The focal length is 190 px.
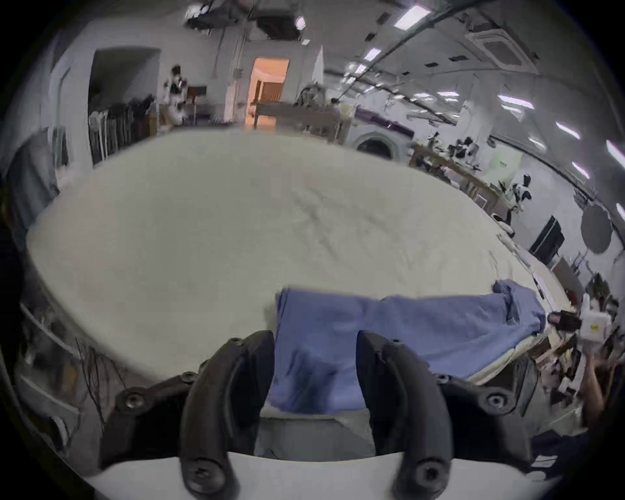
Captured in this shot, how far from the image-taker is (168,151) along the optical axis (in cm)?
45.1

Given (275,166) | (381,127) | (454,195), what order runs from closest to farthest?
(275,166), (454,195), (381,127)

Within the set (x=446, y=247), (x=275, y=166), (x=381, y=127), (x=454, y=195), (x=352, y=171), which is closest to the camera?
(x=446, y=247)

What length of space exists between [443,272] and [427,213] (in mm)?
275

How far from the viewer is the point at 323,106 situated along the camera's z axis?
136.8 centimetres

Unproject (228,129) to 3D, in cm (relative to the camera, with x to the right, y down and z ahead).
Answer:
(-45.8, -65.6, 80.1)

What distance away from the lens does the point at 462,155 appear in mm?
3006

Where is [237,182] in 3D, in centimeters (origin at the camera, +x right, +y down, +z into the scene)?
(-16.2, -14.7, 36.1)

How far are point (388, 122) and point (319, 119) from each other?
59.6cm

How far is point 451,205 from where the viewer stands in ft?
2.207

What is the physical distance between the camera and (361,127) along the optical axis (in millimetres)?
1303

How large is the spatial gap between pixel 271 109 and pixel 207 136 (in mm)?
986

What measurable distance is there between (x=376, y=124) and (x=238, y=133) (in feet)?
3.763

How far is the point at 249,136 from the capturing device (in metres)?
0.736

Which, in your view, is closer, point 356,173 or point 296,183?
point 296,183

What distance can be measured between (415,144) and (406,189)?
3.964ft

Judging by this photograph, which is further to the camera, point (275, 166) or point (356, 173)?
point (356, 173)

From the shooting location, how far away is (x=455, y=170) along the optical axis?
1.444 meters

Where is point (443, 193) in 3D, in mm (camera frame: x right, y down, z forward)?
(691, -303, 797)

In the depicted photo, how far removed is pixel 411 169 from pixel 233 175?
1130mm

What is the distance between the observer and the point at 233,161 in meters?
0.445

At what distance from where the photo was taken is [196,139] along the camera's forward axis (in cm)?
58.9

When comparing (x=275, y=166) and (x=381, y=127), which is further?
(x=381, y=127)
